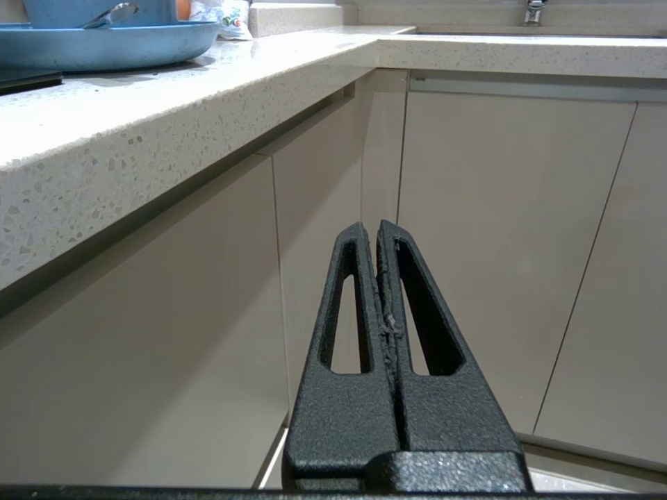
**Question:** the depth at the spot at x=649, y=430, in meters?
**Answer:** 0.858 m.

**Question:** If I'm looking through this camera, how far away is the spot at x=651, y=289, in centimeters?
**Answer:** 73.2 cm.

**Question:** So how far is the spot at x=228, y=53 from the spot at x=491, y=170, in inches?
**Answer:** 17.3 in.

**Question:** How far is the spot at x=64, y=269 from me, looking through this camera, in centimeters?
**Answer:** 20.6 cm.

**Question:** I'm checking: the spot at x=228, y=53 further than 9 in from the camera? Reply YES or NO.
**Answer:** YES.

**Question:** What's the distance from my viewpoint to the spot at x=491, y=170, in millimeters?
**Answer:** 710 mm.

